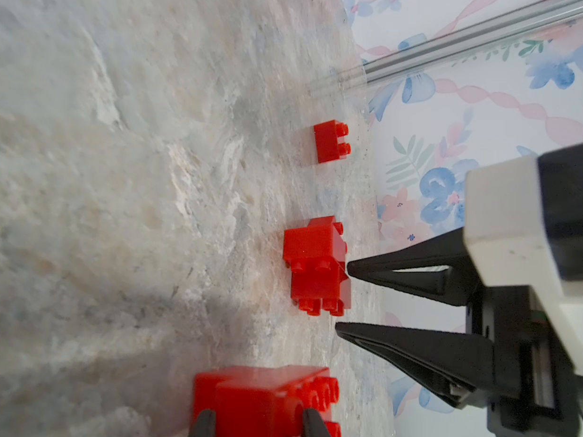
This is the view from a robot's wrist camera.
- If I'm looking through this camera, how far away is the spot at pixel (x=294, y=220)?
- 22.3cm
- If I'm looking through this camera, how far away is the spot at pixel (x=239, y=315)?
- 14.3cm
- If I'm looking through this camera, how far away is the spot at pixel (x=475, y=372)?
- 14.6cm
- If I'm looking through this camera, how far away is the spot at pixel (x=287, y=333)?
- 19.1cm
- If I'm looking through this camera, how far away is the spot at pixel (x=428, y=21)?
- 63.3cm
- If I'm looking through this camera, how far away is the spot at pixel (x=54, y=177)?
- 7.4cm
